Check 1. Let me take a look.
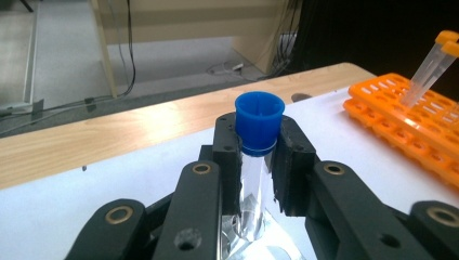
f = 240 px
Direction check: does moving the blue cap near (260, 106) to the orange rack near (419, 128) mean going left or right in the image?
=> right
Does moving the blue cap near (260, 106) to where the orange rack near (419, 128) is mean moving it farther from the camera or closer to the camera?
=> farther
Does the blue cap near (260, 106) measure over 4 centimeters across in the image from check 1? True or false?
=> false
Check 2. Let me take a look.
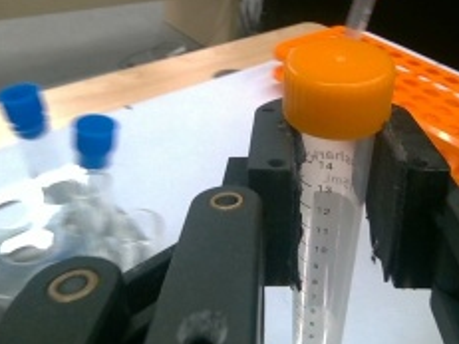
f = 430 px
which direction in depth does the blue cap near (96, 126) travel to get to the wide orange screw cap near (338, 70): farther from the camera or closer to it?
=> closer
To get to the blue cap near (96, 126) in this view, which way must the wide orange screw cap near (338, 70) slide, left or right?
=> left
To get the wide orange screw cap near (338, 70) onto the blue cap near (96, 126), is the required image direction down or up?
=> down
